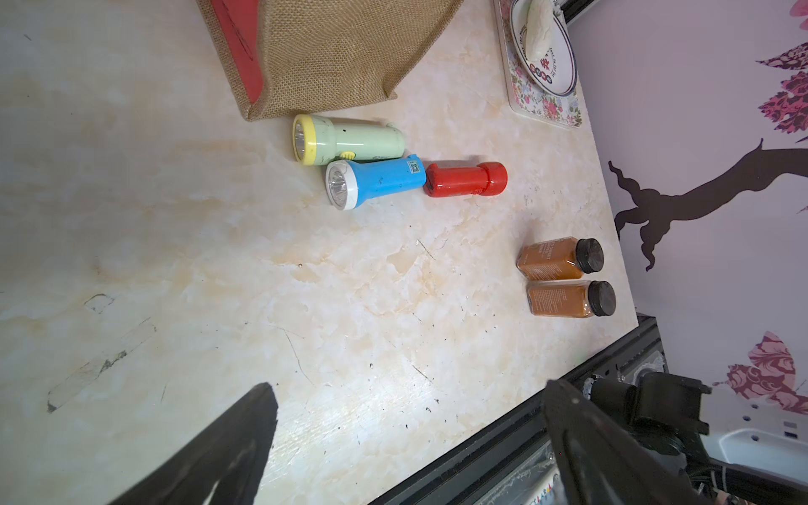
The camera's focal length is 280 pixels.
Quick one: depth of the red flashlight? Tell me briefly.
Looks like 38.8 cm.
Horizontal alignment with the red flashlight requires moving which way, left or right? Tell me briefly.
Right, I think.
